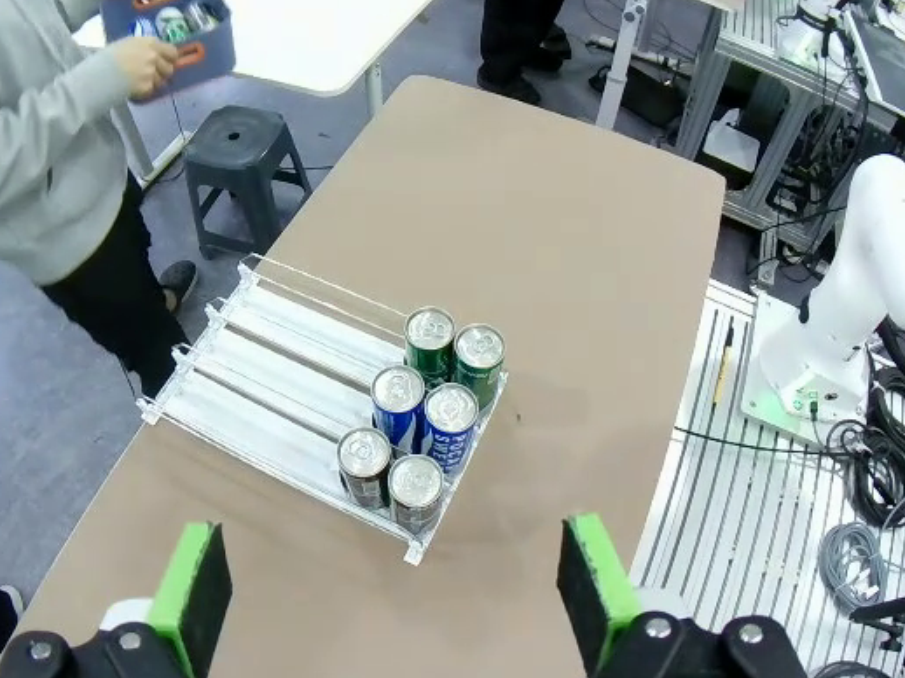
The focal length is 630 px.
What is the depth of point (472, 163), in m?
0.964
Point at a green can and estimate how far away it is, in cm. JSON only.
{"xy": [481, 346], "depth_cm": 62.4}
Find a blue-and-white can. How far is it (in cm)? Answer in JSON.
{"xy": [399, 387], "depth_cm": 60.3}
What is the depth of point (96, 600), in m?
0.620
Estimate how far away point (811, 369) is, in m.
0.806
